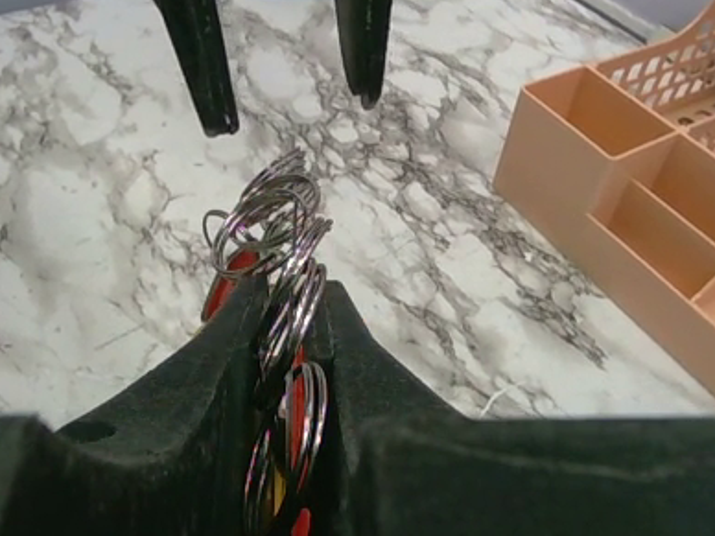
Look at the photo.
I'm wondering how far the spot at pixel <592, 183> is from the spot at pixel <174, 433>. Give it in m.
around 0.418 m

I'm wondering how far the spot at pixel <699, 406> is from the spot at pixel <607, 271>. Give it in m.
around 0.094 m

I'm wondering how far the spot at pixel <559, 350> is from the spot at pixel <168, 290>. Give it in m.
around 0.239 m

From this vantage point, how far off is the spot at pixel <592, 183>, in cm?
around 45.1 cm

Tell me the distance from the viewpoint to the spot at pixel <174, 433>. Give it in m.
around 0.073 m

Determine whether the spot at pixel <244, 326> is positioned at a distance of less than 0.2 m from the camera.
yes

